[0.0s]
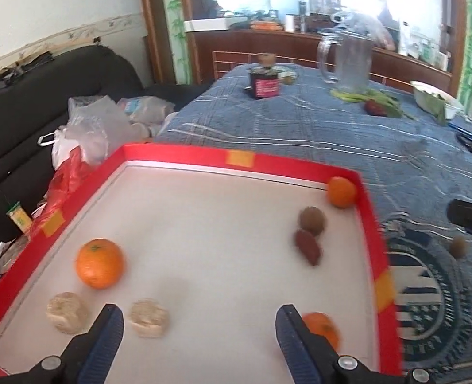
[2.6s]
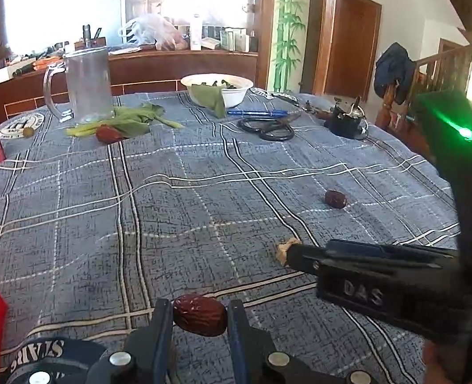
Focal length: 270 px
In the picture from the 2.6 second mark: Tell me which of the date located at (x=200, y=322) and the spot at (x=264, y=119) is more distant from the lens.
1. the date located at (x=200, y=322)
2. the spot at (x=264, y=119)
2.
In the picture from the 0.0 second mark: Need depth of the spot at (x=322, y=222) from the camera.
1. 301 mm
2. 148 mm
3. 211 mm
3.
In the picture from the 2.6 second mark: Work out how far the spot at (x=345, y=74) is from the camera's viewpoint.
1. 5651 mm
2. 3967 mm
2.
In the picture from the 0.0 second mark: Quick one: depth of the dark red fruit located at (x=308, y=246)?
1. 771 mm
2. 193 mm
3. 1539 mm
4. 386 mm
2.
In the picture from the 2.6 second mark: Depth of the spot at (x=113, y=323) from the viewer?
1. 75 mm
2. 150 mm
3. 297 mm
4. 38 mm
2.
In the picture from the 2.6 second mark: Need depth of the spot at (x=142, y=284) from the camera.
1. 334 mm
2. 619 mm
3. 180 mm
3.
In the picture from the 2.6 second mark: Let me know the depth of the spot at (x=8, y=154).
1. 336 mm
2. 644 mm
1.
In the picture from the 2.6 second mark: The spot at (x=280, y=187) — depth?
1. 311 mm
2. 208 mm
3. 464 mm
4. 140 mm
1.
